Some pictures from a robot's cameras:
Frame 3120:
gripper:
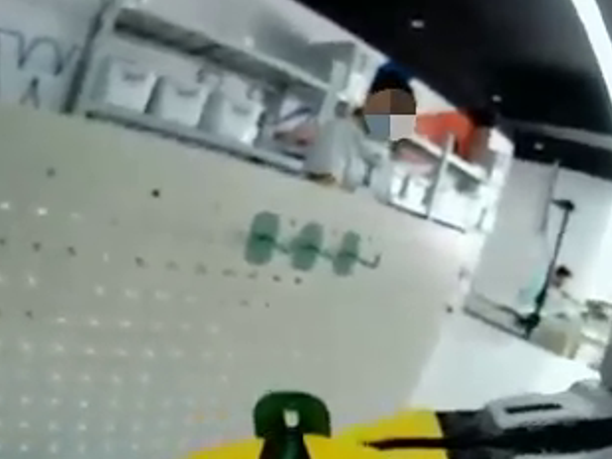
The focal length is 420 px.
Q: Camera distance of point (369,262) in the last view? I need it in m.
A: 0.45 m.
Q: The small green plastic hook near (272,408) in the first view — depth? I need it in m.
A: 0.11 m.
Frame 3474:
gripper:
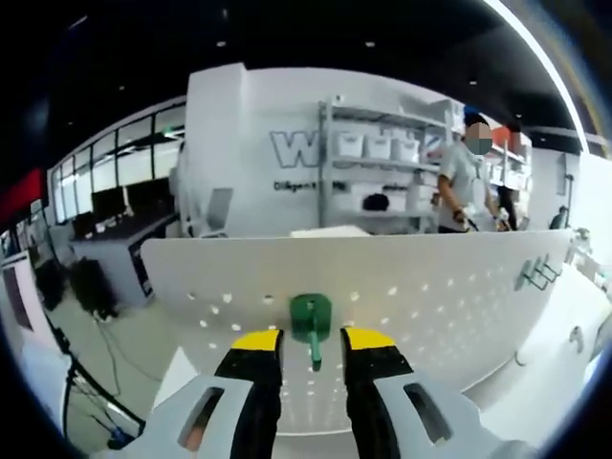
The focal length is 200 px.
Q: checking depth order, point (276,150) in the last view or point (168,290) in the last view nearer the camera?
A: Point (168,290) in the last view.
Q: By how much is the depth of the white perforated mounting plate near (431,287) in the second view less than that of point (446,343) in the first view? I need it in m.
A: 1.26 m.
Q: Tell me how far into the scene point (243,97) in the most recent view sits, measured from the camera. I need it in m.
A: 1.93 m.
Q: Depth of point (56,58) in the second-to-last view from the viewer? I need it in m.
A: 2.10 m.
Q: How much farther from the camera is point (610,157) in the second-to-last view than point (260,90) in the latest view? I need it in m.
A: 2.47 m.
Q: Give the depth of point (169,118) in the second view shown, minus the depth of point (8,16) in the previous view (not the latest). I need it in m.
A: 0.58 m.
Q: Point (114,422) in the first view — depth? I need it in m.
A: 0.31 m.
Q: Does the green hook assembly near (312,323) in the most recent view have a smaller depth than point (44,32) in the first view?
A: Yes.
